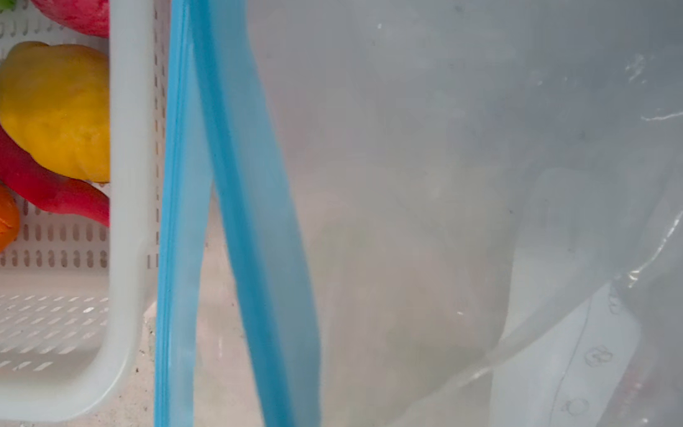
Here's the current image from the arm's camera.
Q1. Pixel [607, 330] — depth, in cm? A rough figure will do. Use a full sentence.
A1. Pixel [607, 330] has a depth from the camera of 23 centimetres.

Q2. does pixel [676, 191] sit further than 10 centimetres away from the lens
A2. Yes.

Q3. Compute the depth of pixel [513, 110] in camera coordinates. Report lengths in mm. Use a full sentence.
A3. Measured from the camera, pixel [513, 110] is 237 millimetres away.

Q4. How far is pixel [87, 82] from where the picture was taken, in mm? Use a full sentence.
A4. Pixel [87, 82] sits 199 millimetres from the camera.

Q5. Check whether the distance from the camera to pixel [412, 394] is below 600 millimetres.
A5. Yes.

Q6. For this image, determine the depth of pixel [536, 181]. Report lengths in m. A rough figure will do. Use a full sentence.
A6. The range from the camera to pixel [536, 181] is 0.23 metres.

